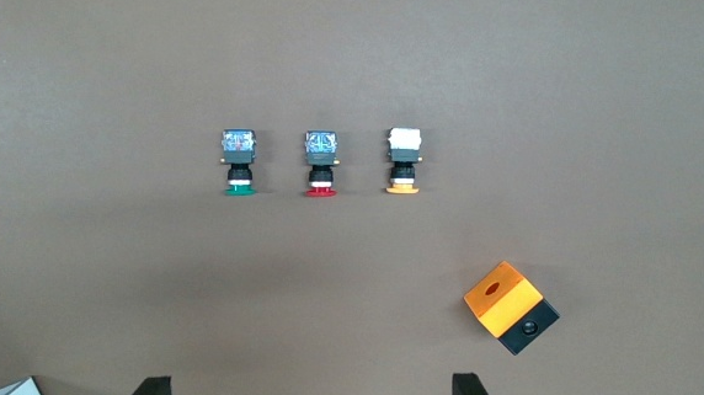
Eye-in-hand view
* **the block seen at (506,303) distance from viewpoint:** 54 centimetres
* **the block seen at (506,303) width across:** 9 centimetres
